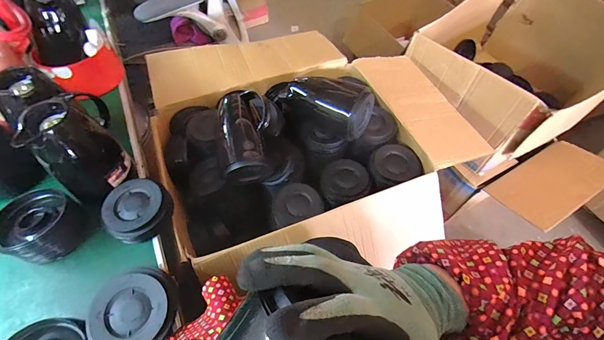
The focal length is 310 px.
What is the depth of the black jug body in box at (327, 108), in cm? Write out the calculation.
Opposite edges: (270, 88), (367, 127)
Real size ≈ 26.3 cm
Size in the image = √((367 − 270)² + (127 − 88)²) = 105 px
Depth = focal length × real size ÷ size in the image = 310 × 26.3 ÷ 105 = 77.6 cm
